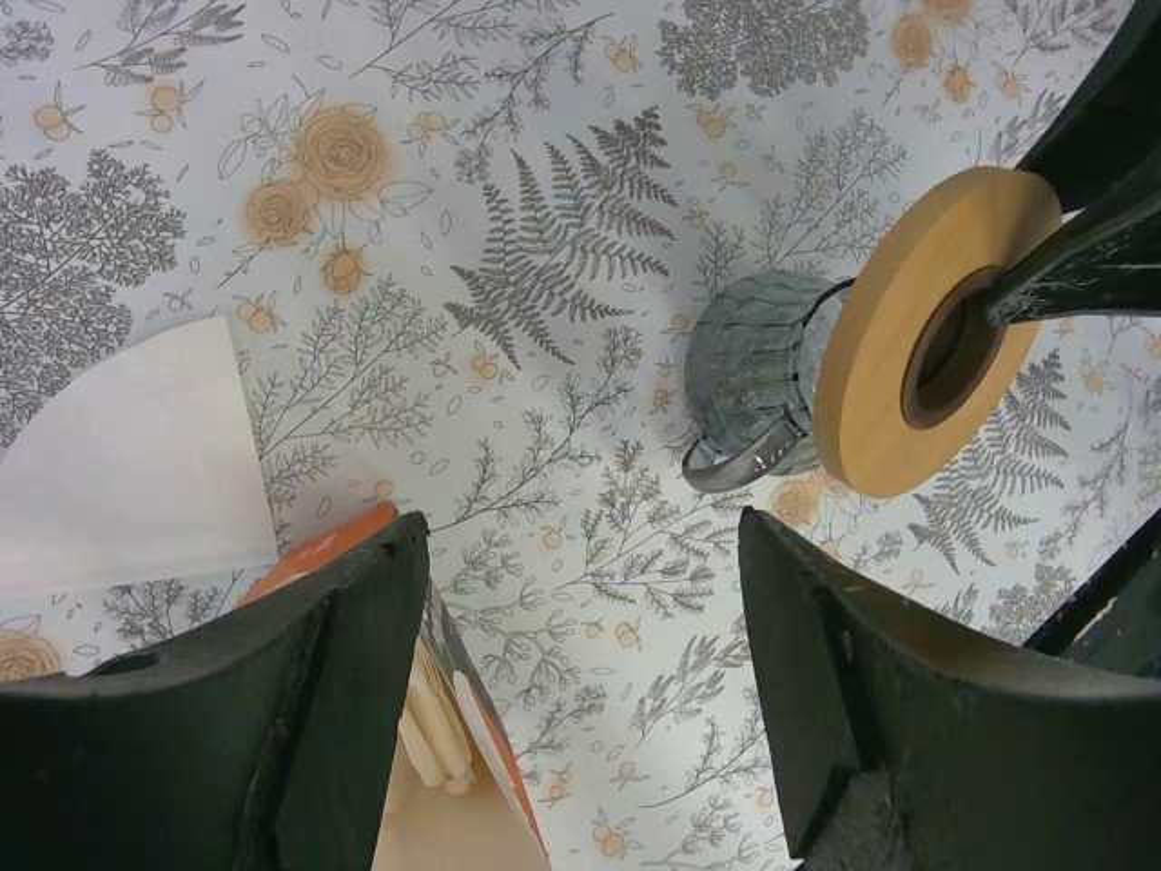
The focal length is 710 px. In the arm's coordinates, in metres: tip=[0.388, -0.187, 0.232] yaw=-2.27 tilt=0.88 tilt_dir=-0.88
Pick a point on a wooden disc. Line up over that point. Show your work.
Wooden disc: pixel (917, 371)
Going straight down, the gripper lands at: (491, 475)
Gap right in the image ≈ 0.126 m
Gap up in the image ≈ 0.041 m
Image right, in the arm's axes = (cos(yaw), sin(yaw)) = (cos(-2.27), sin(-2.27)) = (-0.644, -0.765)
Image up, in the arm's axes = (-sin(yaw), cos(yaw)) = (0.765, -0.644)
Move = gap right · image right + gap up · image up = 0.126 · (-0.644, -0.765) + 0.041 · (0.765, -0.644) = (-0.050, -0.123) m
Target = tip + move = (0.388, -0.187) + (-0.050, -0.123) = (0.338, -0.310) m
Length of the move = √((-0.050)² + (-0.123)²) = 0.133 m
Already lined up (within 0.02 m)? 0.133 ≥ 0.02, so no
